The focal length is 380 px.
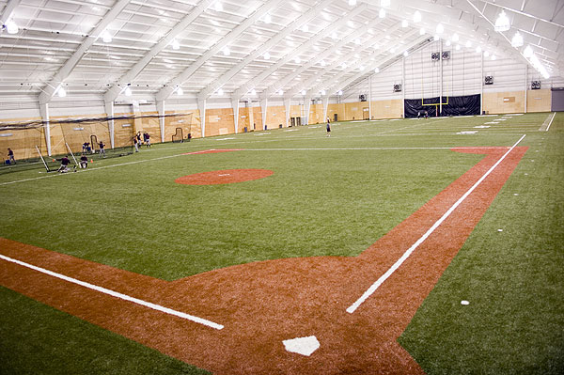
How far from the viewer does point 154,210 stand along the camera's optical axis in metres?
10.5

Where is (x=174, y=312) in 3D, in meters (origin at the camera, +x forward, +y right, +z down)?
(4.99, -1.41, 1.63)

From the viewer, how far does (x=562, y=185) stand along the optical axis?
10.2 meters

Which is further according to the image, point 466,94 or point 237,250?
point 466,94

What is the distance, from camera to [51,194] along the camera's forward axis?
46.2 feet

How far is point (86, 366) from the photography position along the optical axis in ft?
13.1

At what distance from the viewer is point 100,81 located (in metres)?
34.5

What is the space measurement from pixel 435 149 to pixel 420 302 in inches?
633

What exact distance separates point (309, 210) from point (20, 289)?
6.00 meters

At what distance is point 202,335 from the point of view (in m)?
4.42

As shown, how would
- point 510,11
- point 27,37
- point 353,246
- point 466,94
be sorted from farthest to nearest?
point 466,94 → point 27,37 → point 510,11 → point 353,246

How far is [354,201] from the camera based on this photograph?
10.0 metres

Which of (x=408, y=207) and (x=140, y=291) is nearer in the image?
(x=140, y=291)

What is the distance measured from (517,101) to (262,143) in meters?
43.8

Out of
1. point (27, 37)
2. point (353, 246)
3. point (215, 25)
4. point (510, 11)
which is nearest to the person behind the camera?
point (353, 246)

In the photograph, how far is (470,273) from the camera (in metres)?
5.54

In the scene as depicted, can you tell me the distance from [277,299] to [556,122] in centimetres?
3725

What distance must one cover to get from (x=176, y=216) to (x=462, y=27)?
26.0 meters

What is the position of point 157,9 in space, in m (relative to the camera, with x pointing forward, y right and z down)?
(26.27, -8.57, -12.23)

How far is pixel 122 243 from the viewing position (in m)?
7.85

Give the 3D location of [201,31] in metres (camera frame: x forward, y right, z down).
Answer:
(31.28, -6.59, -12.79)

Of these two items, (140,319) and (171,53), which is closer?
(140,319)

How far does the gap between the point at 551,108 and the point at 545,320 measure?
205ft
